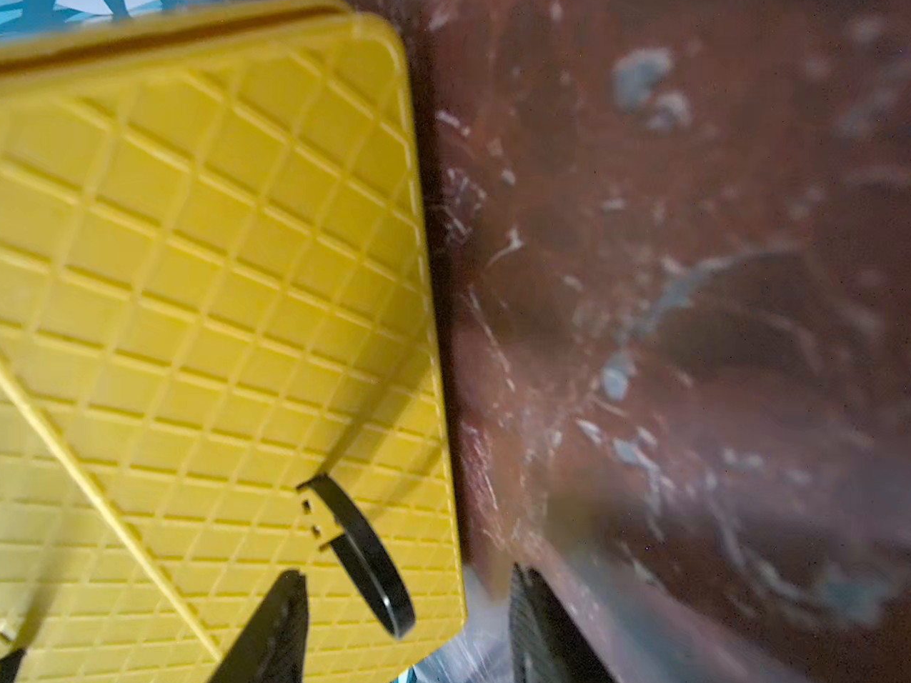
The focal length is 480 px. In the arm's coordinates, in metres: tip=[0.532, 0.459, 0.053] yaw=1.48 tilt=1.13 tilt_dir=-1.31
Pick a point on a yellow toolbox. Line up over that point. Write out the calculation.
Yellow toolbox: pixel (99, 324)
Where the gripper would land: (408, 593)
Error right in the image ≈ -0.041 m
Error up in the image ≈ 0.047 m
Image right, in the arm's axes = (cos(yaw), sin(yaw)) = (cos(1.48), sin(1.48)) = (0.091, 0.996)
Image up, in the arm's axes = (-sin(yaw), cos(yaw)) = (-0.996, 0.091)
Move = error right * image right + error up * image up = -0.041 * (0.091, 0.996) + 0.047 * (-0.996, 0.091) = (-0.051, -0.037) m
New position = tip + move = (0.532, 0.459) + (-0.051, -0.037) = (0.481, 0.422) m
Distance to move = sqrt((-0.051)^2 + (-0.037)^2) = 0.063 m
Lined up to begin with (within 0.02 m)? 0.063 >= 0.02, so no
